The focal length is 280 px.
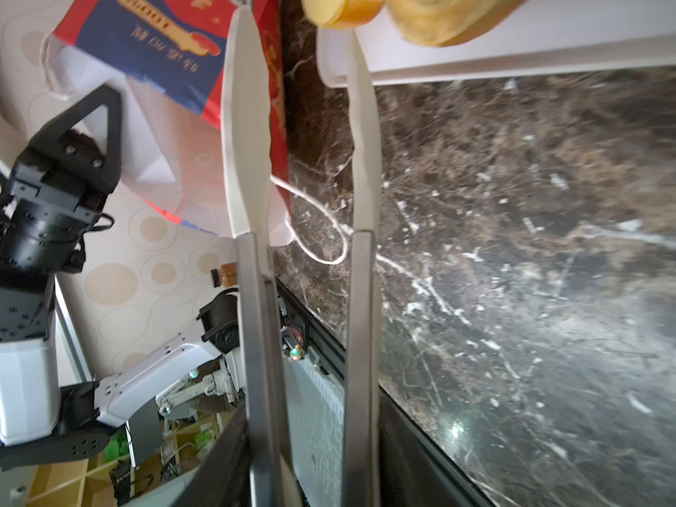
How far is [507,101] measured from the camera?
17.9 cm

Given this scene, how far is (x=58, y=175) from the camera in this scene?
9.12 inches

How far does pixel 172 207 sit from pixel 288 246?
21.9 cm

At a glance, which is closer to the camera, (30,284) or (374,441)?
(374,441)

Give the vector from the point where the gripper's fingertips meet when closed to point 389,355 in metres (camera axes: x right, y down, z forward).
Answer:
(0.064, 0.056, 0.226)

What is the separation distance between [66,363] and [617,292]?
94.0cm

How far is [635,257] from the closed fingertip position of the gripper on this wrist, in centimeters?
16.7

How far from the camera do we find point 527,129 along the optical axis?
0.571ft

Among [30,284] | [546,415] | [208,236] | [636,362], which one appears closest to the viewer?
[636,362]

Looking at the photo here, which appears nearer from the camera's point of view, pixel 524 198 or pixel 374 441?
pixel 374 441

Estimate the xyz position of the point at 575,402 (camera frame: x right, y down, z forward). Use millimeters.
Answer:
(140, 83, 181)

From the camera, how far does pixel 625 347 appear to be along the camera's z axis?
15.8 centimetres

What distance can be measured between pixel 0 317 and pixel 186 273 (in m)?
0.463

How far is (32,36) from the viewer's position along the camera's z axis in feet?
1.507

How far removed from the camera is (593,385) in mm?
172

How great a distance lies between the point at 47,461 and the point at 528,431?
575 millimetres

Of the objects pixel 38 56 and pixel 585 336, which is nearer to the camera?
pixel 585 336

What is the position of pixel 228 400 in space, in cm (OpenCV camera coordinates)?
(-59.6, 74.6, 149.7)

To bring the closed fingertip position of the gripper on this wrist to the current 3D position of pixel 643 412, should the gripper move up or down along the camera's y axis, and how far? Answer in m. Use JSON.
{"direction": "down", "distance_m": 0.026}

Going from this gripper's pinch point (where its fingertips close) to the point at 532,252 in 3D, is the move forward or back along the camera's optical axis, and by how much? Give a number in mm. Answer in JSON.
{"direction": "forward", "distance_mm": 90}

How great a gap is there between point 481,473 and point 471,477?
0.016 meters

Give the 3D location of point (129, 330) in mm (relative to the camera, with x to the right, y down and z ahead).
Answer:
(-538, 185, 689)

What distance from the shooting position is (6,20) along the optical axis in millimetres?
437

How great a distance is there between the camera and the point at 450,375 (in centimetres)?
25.6

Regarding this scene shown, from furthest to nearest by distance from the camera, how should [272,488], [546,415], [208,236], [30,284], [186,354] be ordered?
1. [208,236]
2. [186,354]
3. [30,284]
4. [546,415]
5. [272,488]

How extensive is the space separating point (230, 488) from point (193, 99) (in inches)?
9.65

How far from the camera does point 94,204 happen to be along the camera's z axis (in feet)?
0.825
